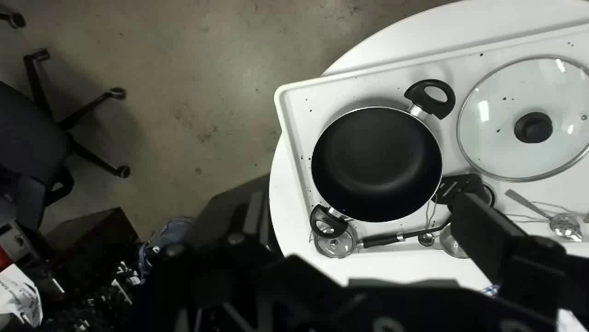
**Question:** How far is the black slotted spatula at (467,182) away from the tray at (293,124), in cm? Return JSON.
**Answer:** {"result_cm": 38.9}

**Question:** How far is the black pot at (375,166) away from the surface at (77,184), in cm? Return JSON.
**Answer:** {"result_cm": 206.2}

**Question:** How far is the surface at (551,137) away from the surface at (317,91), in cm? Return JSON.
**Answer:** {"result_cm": 47.0}

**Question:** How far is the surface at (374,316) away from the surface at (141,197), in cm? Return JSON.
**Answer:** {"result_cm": 218.0}

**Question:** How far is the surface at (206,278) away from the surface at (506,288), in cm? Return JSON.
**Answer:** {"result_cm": 8.8}

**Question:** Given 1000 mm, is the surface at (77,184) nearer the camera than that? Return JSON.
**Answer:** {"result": false}

